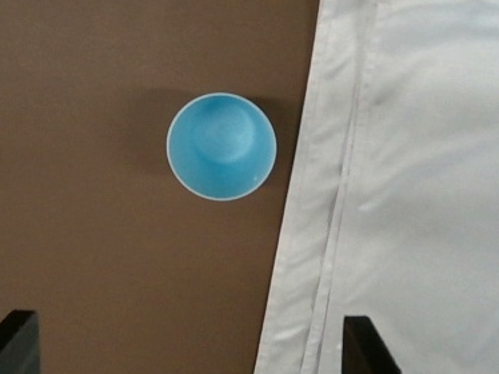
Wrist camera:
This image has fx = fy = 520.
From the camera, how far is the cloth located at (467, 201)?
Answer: 445 mm
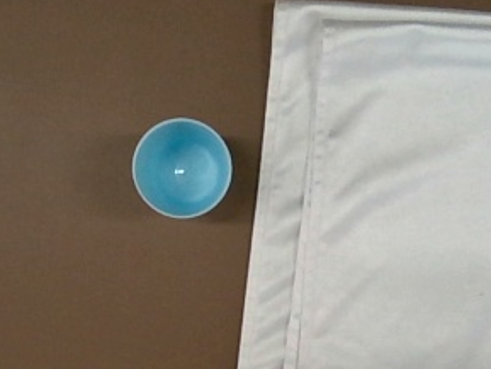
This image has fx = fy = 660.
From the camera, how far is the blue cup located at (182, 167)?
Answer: 586 mm
